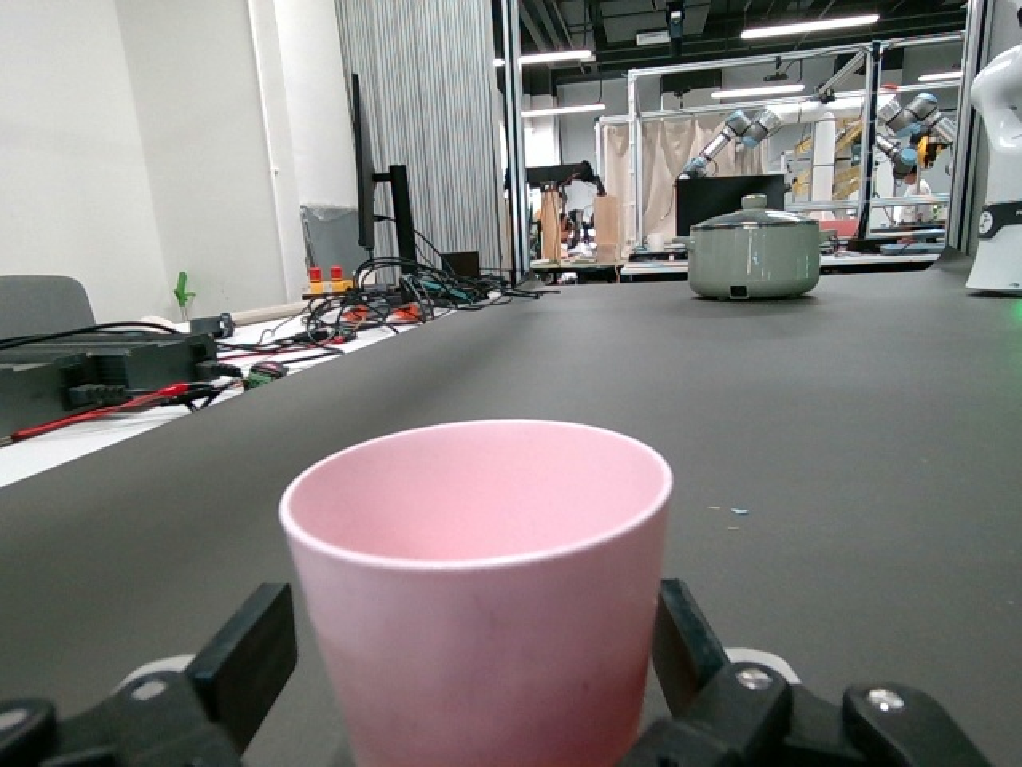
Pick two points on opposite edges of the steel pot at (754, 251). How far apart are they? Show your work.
Physical span ~ 23.3 cm
Opposite edges: (690, 246), (819, 246)
Span in pixels = 819 - 690 = 129 px
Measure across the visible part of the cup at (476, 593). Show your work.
Physical span ~ 6.1 cm
Opposite edges: (304, 593), (657, 593)
Span in pixels = 657 - 304 = 353 px
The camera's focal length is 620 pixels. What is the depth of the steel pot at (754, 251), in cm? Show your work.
Depth = focal length * physical span / span in pixels = 620 * 23.3 / 129 = 112.0 cm
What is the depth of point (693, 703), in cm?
10.0
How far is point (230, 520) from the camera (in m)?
0.310
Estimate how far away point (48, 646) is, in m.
0.213
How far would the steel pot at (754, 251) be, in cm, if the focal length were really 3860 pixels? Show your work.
Depth = focal length * physical span / span in pixels = 3860 * 23.3 / 129 = 697.2 cm
